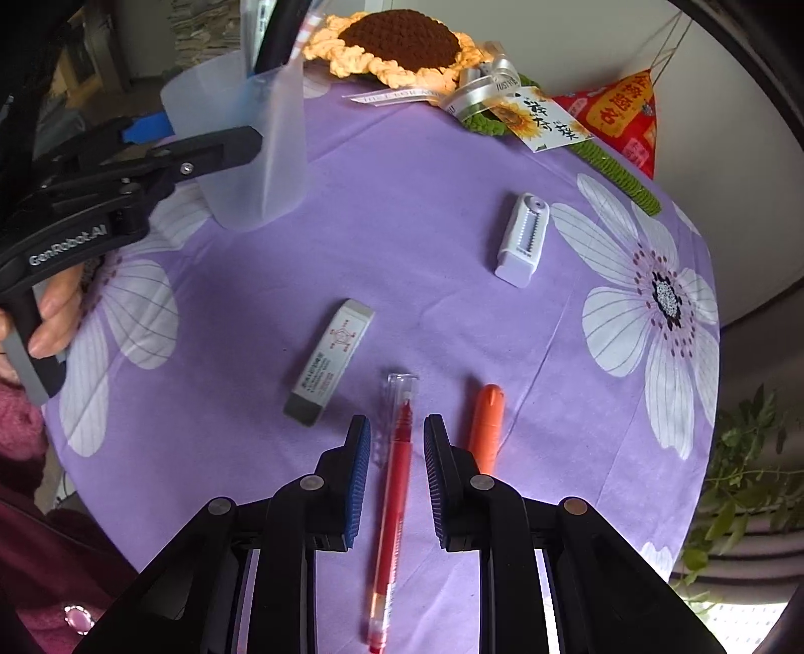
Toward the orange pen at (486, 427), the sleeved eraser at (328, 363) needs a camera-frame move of 71 millimetres to the right, 29 millimetres down and 2 millimetres back.
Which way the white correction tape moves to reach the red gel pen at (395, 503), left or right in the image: left.
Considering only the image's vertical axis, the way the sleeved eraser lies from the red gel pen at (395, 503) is up.
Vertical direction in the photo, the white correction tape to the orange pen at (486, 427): down.
